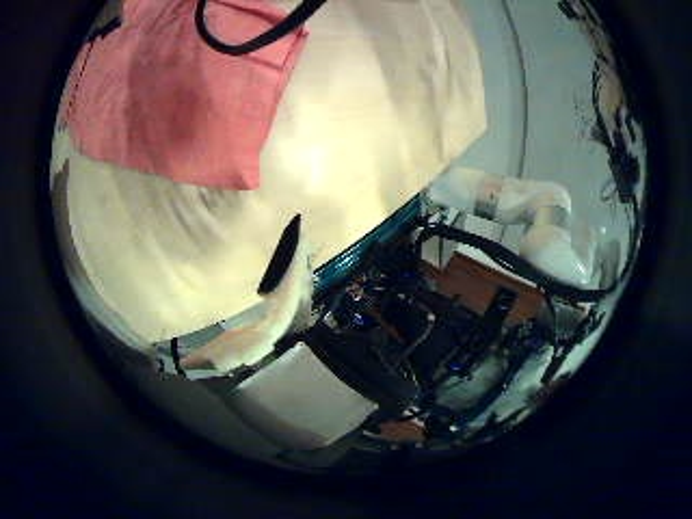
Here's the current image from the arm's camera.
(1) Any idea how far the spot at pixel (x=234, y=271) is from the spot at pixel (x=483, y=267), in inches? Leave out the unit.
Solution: 67.5
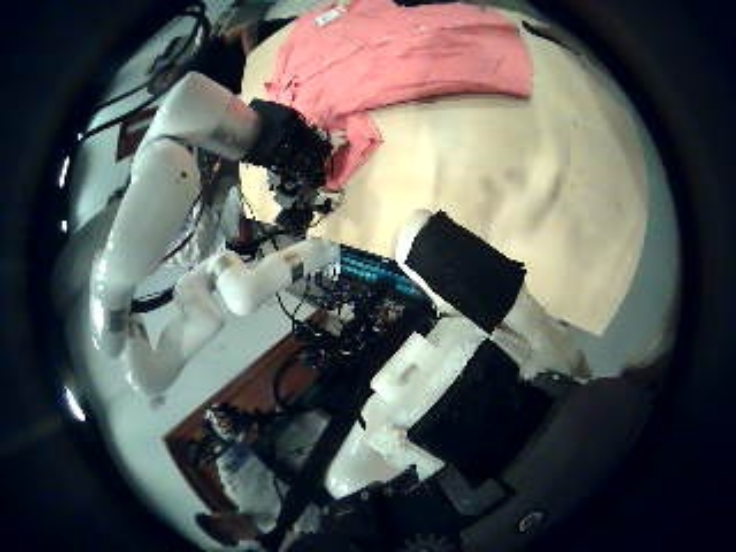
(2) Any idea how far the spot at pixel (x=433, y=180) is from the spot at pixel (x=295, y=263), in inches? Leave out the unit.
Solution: 13.9
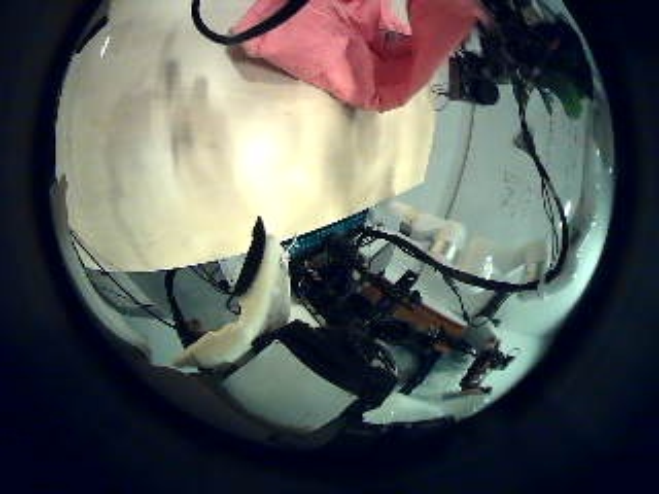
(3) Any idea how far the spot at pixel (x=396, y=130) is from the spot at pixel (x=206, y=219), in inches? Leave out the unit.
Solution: 19.0
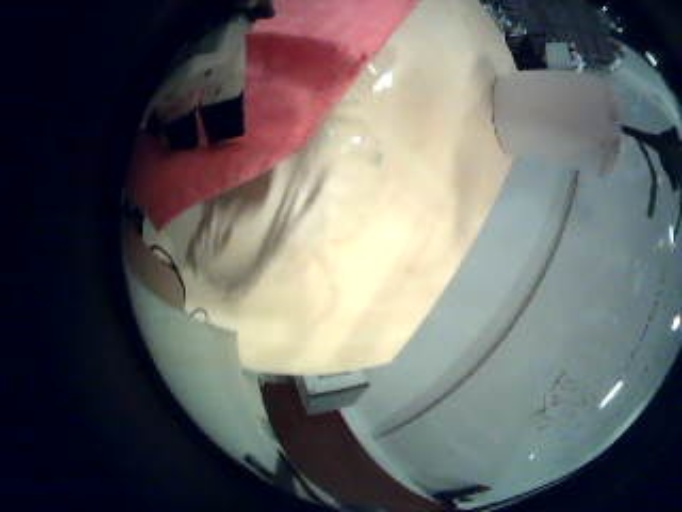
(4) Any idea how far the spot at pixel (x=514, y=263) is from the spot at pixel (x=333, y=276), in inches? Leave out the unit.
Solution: 27.9
